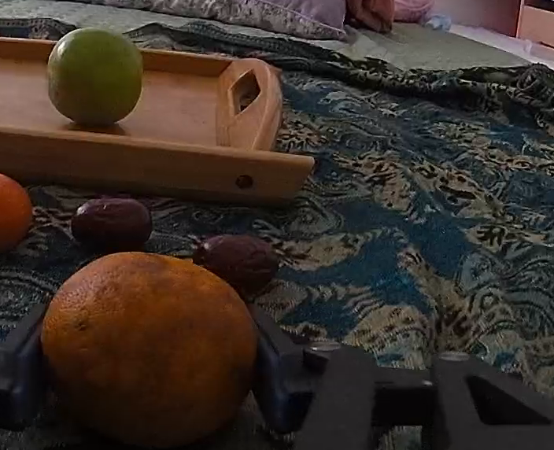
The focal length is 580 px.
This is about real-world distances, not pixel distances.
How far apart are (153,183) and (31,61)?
0.269 metres

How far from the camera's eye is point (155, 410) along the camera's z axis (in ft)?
0.340

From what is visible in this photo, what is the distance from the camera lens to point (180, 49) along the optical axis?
648 millimetres

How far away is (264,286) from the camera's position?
0.680 ft

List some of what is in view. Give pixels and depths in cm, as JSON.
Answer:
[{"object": "tray", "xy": [16, 147], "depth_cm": 25.7}, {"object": "large orange", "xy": [149, 348], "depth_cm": 10.3}]

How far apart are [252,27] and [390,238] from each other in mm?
815

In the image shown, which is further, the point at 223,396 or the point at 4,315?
the point at 4,315

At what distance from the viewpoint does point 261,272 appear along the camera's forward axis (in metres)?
0.204

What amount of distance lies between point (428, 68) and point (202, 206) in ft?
2.118

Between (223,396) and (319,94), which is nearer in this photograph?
(223,396)

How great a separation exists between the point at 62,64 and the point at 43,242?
0.436ft

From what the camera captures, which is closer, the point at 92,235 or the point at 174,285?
the point at 174,285

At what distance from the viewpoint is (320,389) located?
0.086 meters

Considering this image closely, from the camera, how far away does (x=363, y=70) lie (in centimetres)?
59.3

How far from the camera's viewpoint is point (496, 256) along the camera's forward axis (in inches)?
10.54

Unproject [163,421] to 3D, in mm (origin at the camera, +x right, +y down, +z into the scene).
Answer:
(-20, 37, 105)

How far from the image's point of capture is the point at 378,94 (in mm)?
572

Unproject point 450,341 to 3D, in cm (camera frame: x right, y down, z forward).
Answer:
(5.9, 3.9, 19.0)
